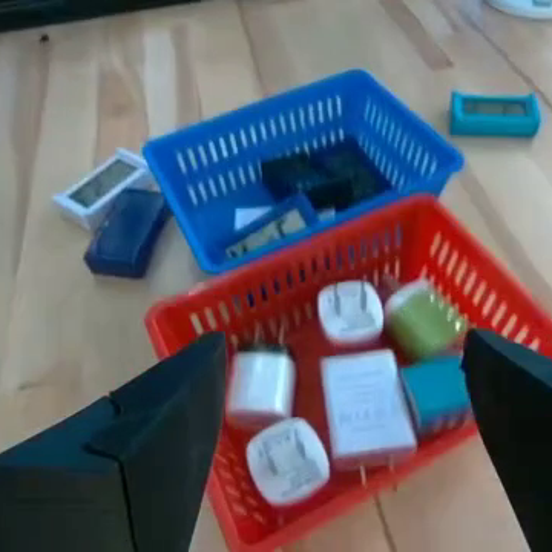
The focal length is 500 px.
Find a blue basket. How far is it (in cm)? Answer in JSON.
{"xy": [204, 158], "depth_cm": 31.5}
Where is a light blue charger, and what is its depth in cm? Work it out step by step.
Pixel: (486, 115)
Endpoints: (452, 112), (540, 116)
Size in the image = √((540 - 452)² + (116 - 112)²) = 88 px
Actual size ≈ 6.3 cm
Distance = focal length × actual size / size in the image = 500 × 6.3 / 88 = 35.8 cm
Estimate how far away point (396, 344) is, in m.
0.256
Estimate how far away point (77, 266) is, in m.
0.314
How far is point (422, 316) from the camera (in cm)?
24.1
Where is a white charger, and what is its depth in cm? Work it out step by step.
Pixel: (350, 305)
Endpoints: (318, 313), (382, 313)
Size in the image = 382 - 318 = 64 px
Actual size ≈ 3.1 cm
Distance = focal length × actual size / size in the image = 500 × 3.1 / 64 = 24.2 cm
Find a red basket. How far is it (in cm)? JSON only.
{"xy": [408, 243], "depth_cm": 26.9}
